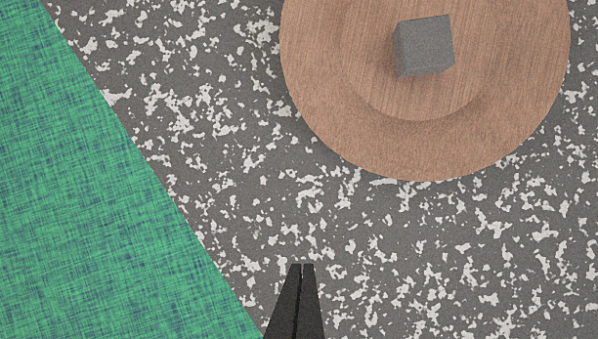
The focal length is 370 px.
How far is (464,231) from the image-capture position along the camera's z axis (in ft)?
0.85

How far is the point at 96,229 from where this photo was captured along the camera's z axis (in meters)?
0.29

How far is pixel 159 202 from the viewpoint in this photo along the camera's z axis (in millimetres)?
279

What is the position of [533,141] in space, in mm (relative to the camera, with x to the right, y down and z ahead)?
(164, -20, 249)

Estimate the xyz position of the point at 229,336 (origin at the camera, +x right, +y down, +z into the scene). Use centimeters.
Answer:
(-5.1, 12.1, 28.2)

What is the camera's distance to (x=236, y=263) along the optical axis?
0.907 feet

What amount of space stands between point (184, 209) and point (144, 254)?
1.79 inches

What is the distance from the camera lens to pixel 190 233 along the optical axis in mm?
279

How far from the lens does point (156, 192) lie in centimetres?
27.9

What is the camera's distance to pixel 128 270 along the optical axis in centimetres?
28.6

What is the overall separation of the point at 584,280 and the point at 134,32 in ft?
1.20

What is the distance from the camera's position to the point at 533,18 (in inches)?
9.10
